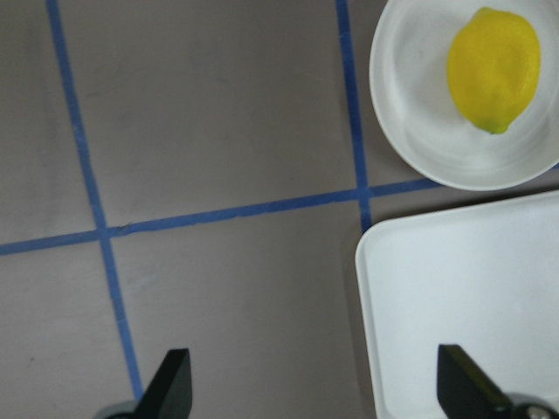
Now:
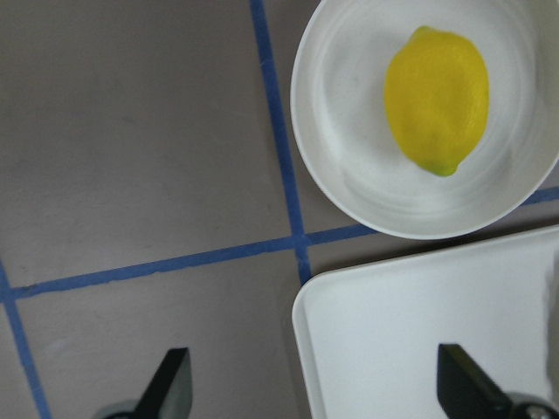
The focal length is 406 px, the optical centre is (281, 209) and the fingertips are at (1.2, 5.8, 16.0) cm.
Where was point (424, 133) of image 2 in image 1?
[486, 92]
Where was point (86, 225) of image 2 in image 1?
[179, 173]
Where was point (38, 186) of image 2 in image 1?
[139, 136]
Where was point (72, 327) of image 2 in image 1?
[160, 264]
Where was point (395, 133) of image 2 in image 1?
[456, 96]
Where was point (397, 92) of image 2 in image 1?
[463, 60]
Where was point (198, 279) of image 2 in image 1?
[273, 224]
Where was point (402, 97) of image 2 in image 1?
[467, 63]
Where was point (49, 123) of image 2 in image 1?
[154, 81]
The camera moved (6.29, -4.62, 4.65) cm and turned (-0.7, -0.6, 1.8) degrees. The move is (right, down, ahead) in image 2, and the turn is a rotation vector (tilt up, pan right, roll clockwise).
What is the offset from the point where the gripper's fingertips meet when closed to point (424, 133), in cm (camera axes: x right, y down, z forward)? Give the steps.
Same point in image 1: (486, 92)
Lens distortion: small
With the camera's turn undone = (486, 92) rotated by (0.7, 0.6, -1.8) degrees = (488, 79)
Shift in x = 488 − 424 = 64 px
Pixels from centre = 488 − 281 = 207 px
Depth = (focal length × move right − pixels from centre × move ahead) / shift = (406 × 6.29 − 207 × 4.65) / 64 = (2553.74 − 962.55) / 64 = 1591.19 / 64 = 24.9 cm
Right of the camera = (x − centre x) × depth / focal length = (424 − 281) × 24.9 / 406 = 8.8 cm
Down from the camera = (y − centre y) × depth / focal length = (133 − 209) × 24.9 / 406 = -4.7 cm
From the fingertips = (right, down, depth) − fingertips = (8.8, -4.7, 24.9) − (1.2, 5.8, 16.0) = (7.6, -10.5, 8.9) cm
Is that point where the fingertips would close? no
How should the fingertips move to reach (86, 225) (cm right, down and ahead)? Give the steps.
Same point in image 1: (179, 173)
Lens distortion: small
With the camera's turn undone = (179, 173) rotated by (0.7, 0.6, -1.8) degrees = (182, 171)
Shift in x = 182 − 86 = 96 px
Pixels from centre = 182 − 281 = -99 px
Depth = (focal length × move right − pixels from centre × move ahead) / shift = (406 × 6.29 − (-99) × 4.65) / 96 = (2553.74 − (-460.35)) / 96 = 3014.09 / 96 = 31.4 cm
Right of the camera = (x − centre x) × depth / focal length = (86 − 281) × 31.4 / 406 = -15.1 cm
Down from the camera = (y − centre y) × depth / focal length = (225 − 209) × 31.4 / 406 = 1.2 cm
From the fingertips = (right, down, depth) − fingertips = (-15.1, 1.2, 31.4) − (1.2, 5.8, 16.0) = (-16.3, -4.6, 15.4) cm
Is that point where the fingertips would close? no
